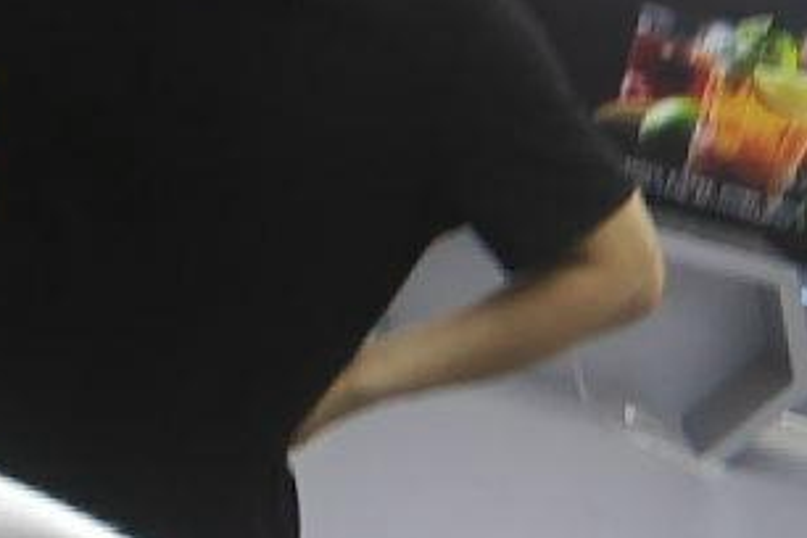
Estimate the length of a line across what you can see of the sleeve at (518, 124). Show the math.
Physical size ≈ 10.3 cm
Edges: (444, 168), (574, 92)
Size in pixels = sqrt((574 - 444)^2 + (168 - 92)^2) = 151 px
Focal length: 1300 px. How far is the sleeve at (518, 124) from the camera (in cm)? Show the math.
Distance = focal length * physical size / size in pixels = 1300 * 10.3 / 151 = 88.7 cm
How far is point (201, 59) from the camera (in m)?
0.847
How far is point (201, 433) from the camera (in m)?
0.955
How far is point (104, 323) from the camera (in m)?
0.927
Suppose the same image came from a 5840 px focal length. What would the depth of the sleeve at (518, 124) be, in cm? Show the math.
Distance = focal length * physical size / size in pixels = 5840 * 10.3 / 151 = 398.4 cm
